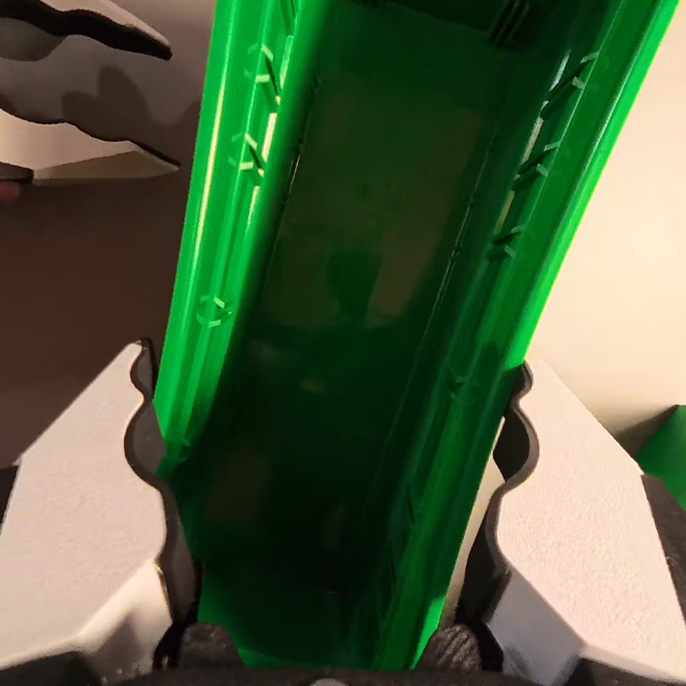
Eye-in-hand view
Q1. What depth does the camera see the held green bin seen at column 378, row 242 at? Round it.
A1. The held green bin seen at column 378, row 242 lies at roughly 0.20 meters from the camera.

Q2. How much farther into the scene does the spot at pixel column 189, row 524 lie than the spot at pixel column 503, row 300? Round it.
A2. Along the optical axis, the spot at pixel column 189, row 524 is offset behind the spot at pixel column 503, row 300 by 0.05 meters.

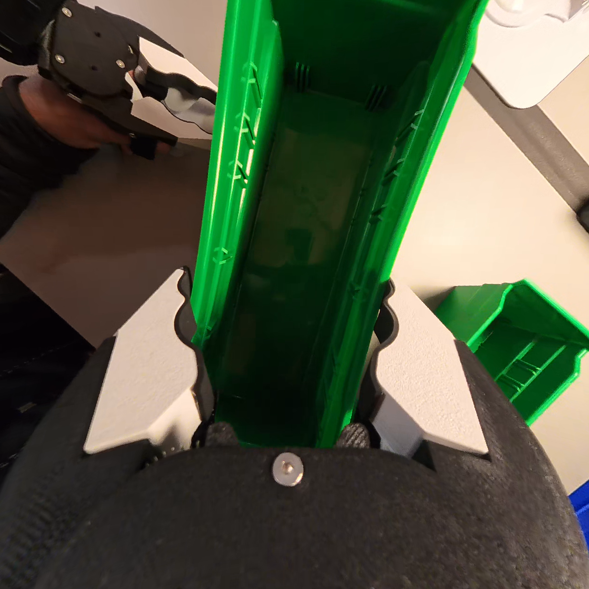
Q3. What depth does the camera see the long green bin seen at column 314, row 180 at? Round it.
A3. The long green bin seen at column 314, row 180 lies at roughly 0.19 meters from the camera.

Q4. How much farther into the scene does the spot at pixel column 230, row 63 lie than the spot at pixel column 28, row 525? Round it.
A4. Along the optical axis, the spot at pixel column 230, row 63 is offset behind the spot at pixel column 28, row 525 by 0.06 meters.

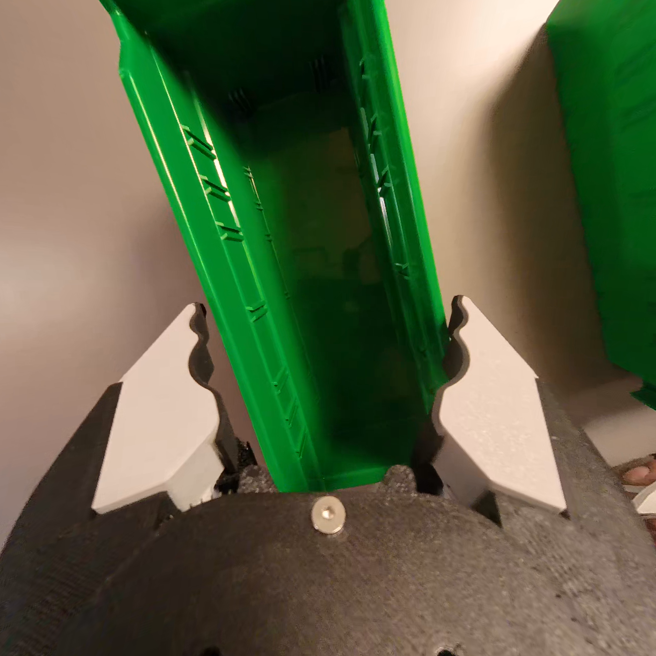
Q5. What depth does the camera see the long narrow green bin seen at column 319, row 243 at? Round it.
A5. The long narrow green bin seen at column 319, row 243 lies at roughly 0.20 meters from the camera.

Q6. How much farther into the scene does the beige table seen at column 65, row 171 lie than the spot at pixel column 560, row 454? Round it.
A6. Along the optical axis, the beige table seen at column 65, row 171 is offset behind the spot at pixel column 560, row 454 by 0.18 meters.

